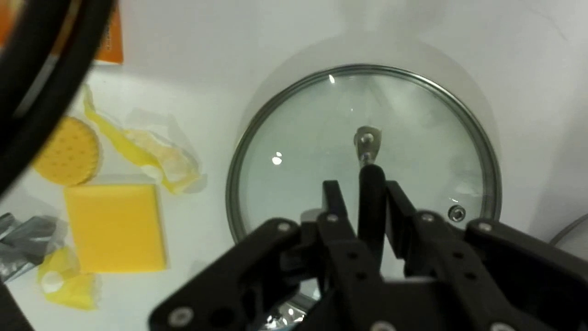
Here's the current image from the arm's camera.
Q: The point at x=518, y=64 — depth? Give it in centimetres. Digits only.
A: 20
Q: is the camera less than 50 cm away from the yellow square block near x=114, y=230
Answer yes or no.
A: yes
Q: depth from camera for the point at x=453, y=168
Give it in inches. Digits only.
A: 8
